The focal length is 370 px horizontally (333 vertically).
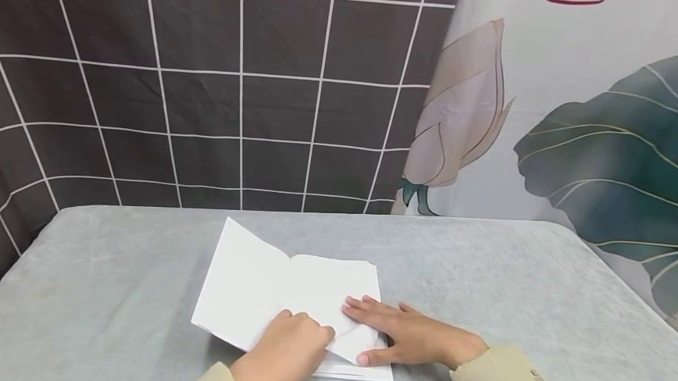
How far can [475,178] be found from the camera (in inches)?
28.92

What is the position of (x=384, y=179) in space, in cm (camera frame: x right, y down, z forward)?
(8.3, -2.2, 70.8)

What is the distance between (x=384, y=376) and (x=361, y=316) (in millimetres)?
84

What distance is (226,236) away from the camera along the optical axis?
532mm

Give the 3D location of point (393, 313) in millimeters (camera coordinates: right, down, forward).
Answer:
(70, 183, 512)

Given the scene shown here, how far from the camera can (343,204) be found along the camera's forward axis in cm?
73.5

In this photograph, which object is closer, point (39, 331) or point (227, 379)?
point (227, 379)

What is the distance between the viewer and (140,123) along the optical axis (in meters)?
0.579

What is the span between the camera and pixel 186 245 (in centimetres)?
62.8

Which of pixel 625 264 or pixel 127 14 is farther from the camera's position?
pixel 625 264

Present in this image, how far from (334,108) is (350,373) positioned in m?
0.430

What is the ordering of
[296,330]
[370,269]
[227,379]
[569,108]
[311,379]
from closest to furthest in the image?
[227,379], [296,330], [311,379], [370,269], [569,108]

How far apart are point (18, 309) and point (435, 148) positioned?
717 mm

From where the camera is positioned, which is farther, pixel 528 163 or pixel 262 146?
pixel 528 163

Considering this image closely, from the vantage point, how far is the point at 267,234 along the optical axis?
67.1 centimetres

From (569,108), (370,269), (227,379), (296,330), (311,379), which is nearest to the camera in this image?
(227,379)

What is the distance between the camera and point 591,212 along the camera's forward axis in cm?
76.9

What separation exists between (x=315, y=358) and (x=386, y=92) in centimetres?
44.2

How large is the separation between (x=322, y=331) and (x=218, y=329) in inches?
4.76

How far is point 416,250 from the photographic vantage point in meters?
0.692

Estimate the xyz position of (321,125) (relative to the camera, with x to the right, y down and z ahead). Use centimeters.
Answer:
(-3.1, -12.3, 62.5)

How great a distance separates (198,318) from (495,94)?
590mm

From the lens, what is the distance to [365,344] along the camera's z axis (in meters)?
0.500
